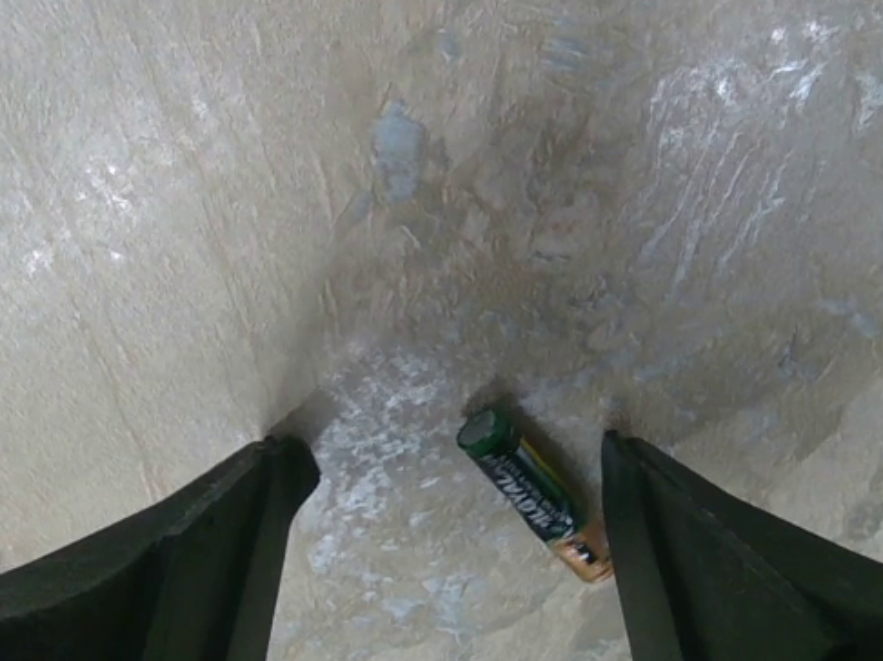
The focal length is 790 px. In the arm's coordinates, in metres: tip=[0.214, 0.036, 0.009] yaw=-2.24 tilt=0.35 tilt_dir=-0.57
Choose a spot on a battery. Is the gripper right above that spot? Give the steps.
Battery: pixel (493, 442)
Where the gripper would land: (448, 435)
Error right in the image ~ 0.009 m
Error up in the image ~ 0.002 m
Image right, in the arm's axes = (cos(yaw), sin(yaw)) = (cos(-2.24), sin(-2.24)) = (-0.620, -0.784)
Image up, in the arm's axes = (-sin(yaw), cos(yaw)) = (0.784, -0.620)
Move = error right * image right + error up * image up = 0.009 * (-0.620, -0.784) + 0.002 * (0.784, -0.620) = (-0.004, -0.008) m
New position = tip + move = (0.214, 0.036) + (-0.004, -0.008) = (0.210, 0.028) m
Length of the move = sqrt((-0.004)**2 + (-0.008)**2) = 0.009 m
Lined up (within 0.02 m)? 0.009 < 0.02, so yes
